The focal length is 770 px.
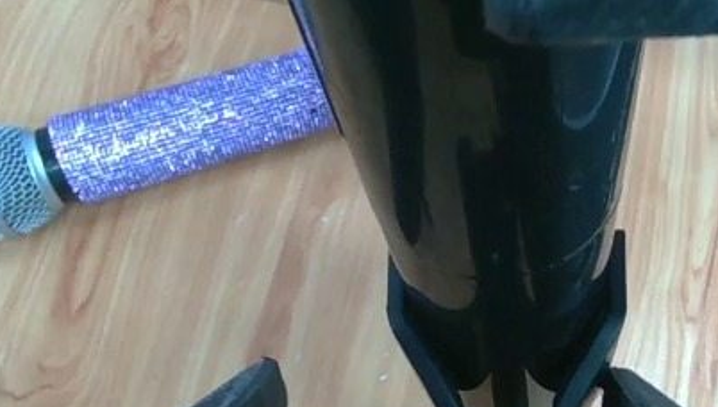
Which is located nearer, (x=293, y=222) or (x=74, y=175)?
(x=74, y=175)

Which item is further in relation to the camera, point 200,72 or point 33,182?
point 200,72

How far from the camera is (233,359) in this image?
357mm

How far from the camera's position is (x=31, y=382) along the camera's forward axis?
357mm

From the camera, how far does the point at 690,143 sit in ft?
1.274

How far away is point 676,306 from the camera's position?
1.167 ft

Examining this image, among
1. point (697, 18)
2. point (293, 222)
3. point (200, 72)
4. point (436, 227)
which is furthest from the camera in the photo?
point (200, 72)

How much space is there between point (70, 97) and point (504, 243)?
36.8cm

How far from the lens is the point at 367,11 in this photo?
61mm

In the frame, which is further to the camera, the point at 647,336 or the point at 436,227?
the point at 647,336

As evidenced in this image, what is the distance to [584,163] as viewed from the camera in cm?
8.0

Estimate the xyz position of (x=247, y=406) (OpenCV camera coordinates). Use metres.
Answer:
(-0.017, 0.031, 0.118)

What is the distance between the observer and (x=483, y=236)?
85 mm

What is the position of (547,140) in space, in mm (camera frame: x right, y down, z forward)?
(18, -6, 74)

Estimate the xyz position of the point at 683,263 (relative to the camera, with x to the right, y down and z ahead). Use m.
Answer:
(0.159, 0.029, 0.364)

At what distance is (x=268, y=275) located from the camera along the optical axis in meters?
0.371

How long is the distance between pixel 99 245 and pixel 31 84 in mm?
96

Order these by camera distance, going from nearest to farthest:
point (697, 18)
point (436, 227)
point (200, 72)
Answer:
point (697, 18), point (436, 227), point (200, 72)

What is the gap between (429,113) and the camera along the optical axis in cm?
6.9

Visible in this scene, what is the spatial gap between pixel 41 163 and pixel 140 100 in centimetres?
5.0

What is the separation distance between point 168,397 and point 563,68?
0.318 metres

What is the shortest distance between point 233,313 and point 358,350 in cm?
6.1

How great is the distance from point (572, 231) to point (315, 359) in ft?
0.916
